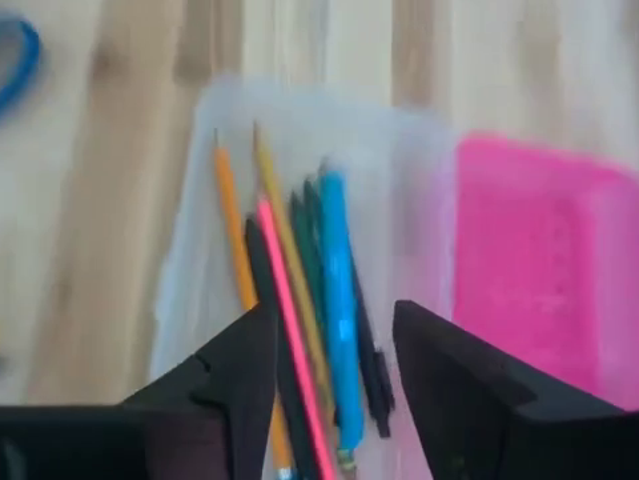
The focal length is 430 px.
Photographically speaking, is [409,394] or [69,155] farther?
[69,155]

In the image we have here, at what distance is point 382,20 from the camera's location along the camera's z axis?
28.3cm

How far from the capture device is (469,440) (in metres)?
0.070

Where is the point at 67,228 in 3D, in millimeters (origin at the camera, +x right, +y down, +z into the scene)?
(-124, -6, 204)

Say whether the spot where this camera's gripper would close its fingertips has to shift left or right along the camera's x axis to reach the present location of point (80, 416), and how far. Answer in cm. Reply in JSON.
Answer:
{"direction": "left", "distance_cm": 2.4}

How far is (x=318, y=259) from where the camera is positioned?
0.224 meters

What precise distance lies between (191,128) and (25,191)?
0.287 ft

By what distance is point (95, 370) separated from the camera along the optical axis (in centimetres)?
19.4

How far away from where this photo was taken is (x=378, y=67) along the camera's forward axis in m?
0.274

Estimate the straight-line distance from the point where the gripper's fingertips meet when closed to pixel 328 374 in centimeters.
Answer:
11.3

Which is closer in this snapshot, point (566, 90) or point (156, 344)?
point (156, 344)

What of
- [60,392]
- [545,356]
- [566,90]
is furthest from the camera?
[566,90]

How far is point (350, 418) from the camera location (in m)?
0.207

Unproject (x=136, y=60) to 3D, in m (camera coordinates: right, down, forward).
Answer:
(-0.101, -0.098, 0.232)

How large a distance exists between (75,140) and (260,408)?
19.4 cm

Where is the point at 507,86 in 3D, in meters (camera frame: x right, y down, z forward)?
(0.127, -0.104, 0.299)

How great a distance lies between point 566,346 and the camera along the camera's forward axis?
0.862ft

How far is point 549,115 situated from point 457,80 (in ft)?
0.232

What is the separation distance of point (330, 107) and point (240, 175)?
2.82 inches

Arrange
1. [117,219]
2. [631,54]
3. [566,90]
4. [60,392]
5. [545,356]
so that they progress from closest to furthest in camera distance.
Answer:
[60,392], [117,219], [545,356], [566,90], [631,54]

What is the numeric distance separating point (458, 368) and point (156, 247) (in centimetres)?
17.7

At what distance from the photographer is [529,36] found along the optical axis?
0.314 meters

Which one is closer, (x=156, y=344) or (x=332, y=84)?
(x=156, y=344)

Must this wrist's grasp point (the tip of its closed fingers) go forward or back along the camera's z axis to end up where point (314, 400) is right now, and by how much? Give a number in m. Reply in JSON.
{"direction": "forward", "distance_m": 0.097}

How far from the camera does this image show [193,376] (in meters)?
0.065

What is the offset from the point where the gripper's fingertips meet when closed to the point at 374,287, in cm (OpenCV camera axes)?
(2.5, 0.6, 12.8)

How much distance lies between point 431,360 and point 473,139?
0.631 ft
